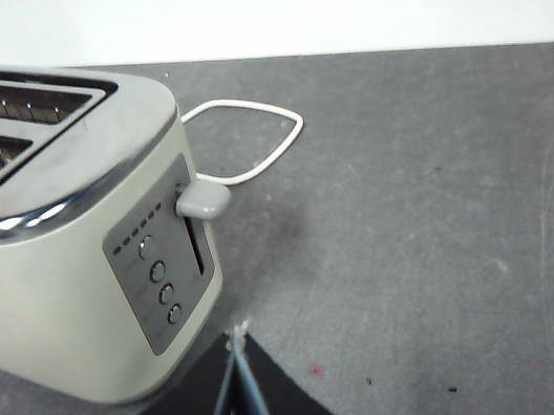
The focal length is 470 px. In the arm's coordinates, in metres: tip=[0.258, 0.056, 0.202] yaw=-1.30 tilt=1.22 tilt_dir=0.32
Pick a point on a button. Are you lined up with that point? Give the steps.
Button: at (146, 247)
Spot straight below the gripper: below the image
Gap right in the image ≈ -0.064 m
Gap up in the image ≈ 0.118 m
Image right, in the arm's axes = (cos(yaw), sin(yaw)) = (cos(-1.30), sin(-1.30)) = (0.267, -0.964)
Image up, in the arm's axes = (-sin(yaw), cos(yaw)) = (0.964, 0.267)
Move = gap right × image right + gap up × image up = -0.064 × (0.267, -0.964) + 0.118 × (0.964, 0.267) = (0.097, 0.093) m
Target = tip + move = (0.258, 0.056) + (0.097, 0.093) = (0.355, 0.149) m
Distance to move = √(0.097² + 0.093²) = 0.134 m
Lined up (within 0.02 m)? 0.134 ≥ 0.02, so no
